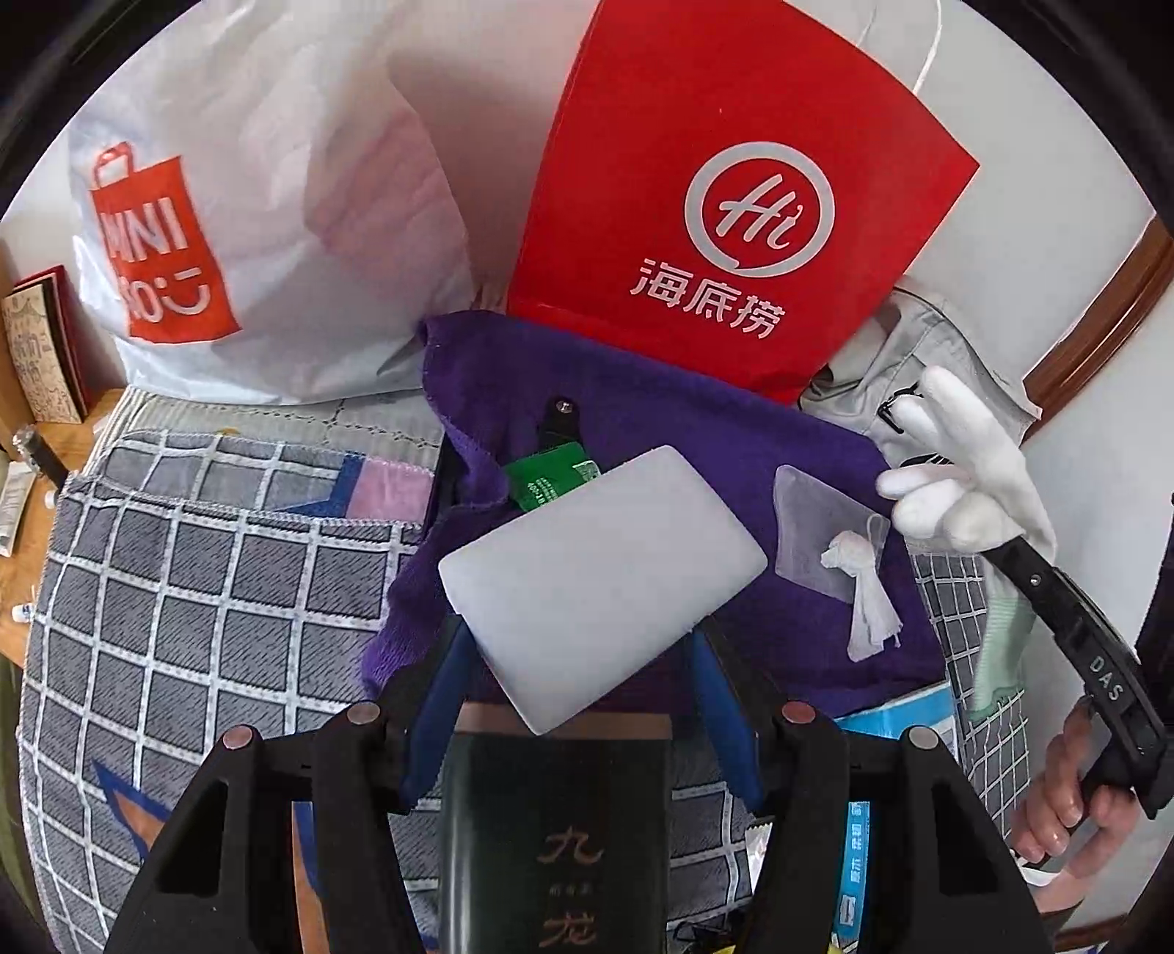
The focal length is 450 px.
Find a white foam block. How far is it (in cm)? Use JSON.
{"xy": [585, 588], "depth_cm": 11.0}
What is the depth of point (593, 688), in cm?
10.2
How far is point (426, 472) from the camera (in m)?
0.232
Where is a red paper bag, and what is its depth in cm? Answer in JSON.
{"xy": [739, 183], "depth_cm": 17.1}
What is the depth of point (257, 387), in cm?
18.8
